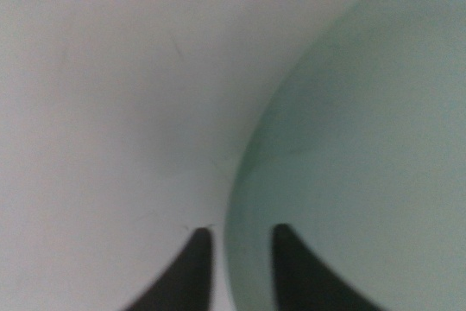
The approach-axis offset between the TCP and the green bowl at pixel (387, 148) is 5.2 centimeters.
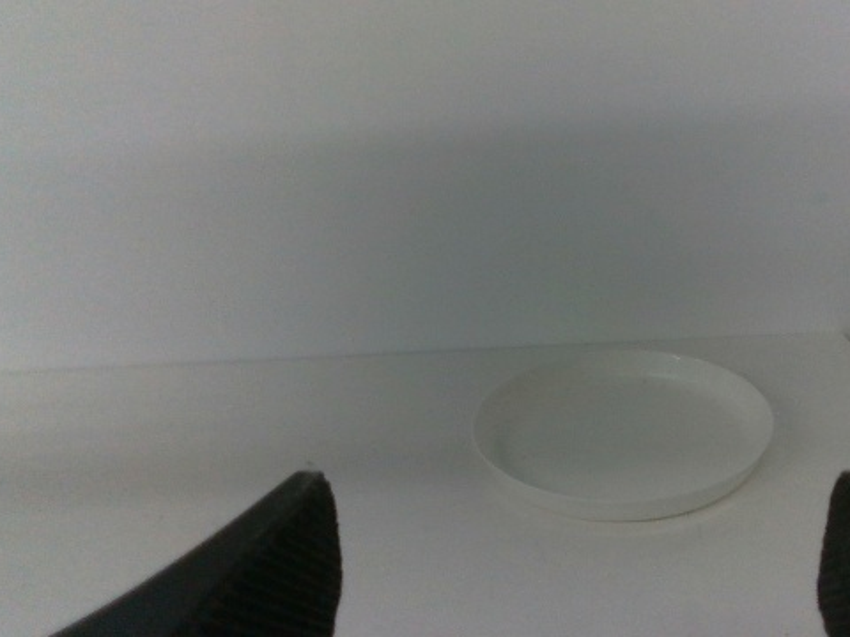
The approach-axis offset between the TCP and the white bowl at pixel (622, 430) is 36.3 centimeters.
